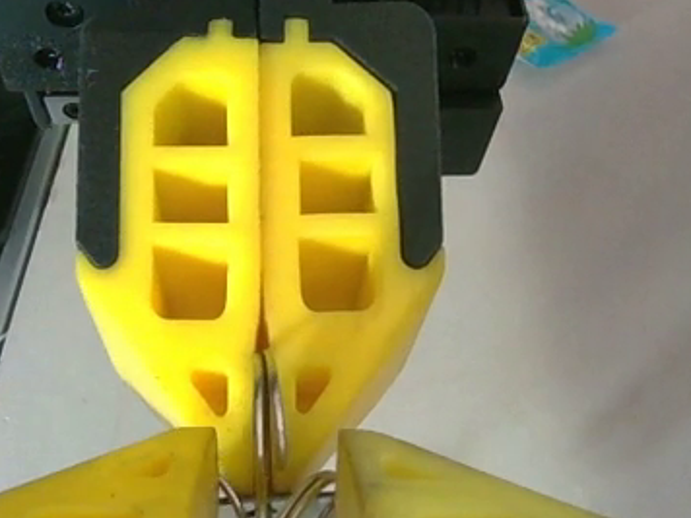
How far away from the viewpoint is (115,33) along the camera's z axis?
0.11 m

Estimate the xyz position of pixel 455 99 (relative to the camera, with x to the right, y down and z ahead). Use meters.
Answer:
(0.022, -0.032, 0.155)

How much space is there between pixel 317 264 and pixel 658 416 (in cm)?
30.1

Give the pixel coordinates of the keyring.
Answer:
[270, 429]

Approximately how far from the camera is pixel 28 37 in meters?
0.13

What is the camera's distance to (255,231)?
3.94 inches

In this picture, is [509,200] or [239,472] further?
[509,200]

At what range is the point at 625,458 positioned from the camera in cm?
34.5

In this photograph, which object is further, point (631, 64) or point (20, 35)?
point (631, 64)

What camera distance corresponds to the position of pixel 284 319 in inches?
3.91

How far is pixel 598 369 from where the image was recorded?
37.0cm

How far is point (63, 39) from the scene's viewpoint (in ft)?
0.42

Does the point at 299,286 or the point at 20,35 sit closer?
the point at 299,286

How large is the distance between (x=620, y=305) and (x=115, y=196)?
0.34m

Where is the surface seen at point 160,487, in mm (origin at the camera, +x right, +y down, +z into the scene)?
(-18, 22, 75)

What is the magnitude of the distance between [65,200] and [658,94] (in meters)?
0.38

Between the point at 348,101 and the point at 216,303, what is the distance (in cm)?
3.5

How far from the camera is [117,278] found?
3.85 inches
